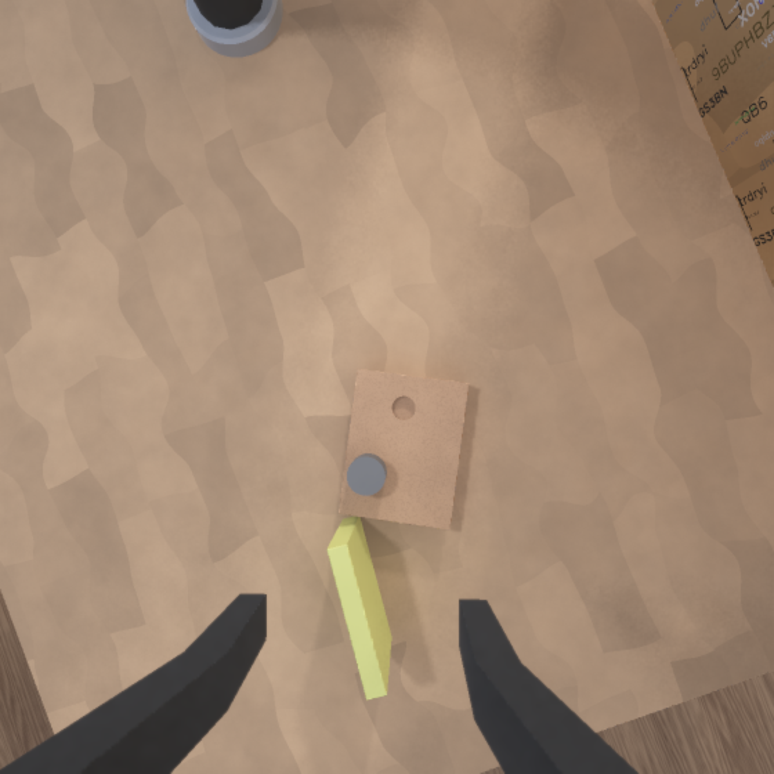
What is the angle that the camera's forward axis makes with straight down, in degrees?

3

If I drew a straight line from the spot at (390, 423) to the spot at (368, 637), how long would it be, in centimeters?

17.4

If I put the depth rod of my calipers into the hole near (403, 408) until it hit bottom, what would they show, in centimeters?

0.5

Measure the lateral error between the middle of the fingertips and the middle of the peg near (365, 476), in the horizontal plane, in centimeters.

3.4

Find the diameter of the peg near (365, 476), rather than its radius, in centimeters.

3.4

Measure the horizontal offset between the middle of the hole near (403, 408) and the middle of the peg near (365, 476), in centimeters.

6.7

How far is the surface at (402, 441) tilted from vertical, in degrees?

90

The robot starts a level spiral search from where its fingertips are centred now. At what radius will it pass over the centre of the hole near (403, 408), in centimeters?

3.9

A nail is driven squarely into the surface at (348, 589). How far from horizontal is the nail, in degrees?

89

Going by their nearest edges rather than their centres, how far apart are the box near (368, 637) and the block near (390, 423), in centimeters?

0.5

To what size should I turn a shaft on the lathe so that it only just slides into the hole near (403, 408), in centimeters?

2.2

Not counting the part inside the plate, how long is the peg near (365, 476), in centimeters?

2.1

